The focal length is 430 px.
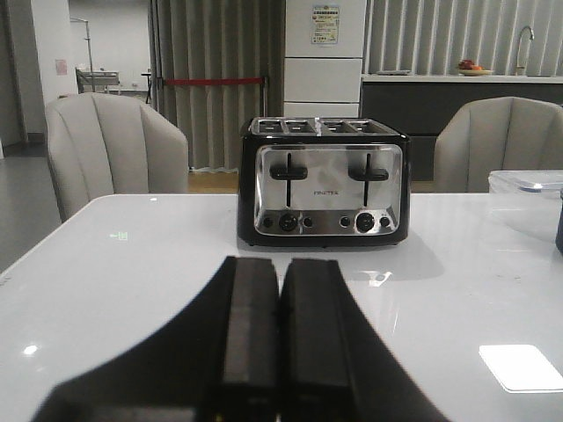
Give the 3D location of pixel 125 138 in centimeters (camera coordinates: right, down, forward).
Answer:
(-55.7, -18.9, 153.9)

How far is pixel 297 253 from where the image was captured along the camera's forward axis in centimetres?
64.5

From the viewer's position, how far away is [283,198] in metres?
0.64

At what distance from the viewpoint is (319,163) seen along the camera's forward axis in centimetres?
62.1

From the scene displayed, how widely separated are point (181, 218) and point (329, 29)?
9.047ft

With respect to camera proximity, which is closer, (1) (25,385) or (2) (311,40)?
(1) (25,385)

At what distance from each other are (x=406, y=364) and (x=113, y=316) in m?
0.31

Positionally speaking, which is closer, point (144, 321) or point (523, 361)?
point (523, 361)

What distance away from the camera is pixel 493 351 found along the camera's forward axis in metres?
0.43

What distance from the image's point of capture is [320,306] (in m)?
0.09

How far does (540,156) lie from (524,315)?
1.29 m

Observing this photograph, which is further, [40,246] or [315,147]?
[40,246]

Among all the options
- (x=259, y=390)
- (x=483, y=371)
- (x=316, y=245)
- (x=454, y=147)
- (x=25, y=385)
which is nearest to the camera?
(x=259, y=390)

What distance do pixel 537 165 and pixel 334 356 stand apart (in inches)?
69.30

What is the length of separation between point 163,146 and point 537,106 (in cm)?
138.5

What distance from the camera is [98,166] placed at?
1.48 m

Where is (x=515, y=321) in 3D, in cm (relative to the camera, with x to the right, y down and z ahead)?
(25.9, 14.5, 48.4)

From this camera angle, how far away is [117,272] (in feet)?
1.91

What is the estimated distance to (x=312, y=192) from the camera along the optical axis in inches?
24.95

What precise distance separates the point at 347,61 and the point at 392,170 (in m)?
2.82

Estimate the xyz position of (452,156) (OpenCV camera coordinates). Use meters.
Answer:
(0.648, -0.135, 1.651)

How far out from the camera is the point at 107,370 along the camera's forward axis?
6.7cm

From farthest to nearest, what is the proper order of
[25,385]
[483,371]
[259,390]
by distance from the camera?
[483,371] > [25,385] > [259,390]
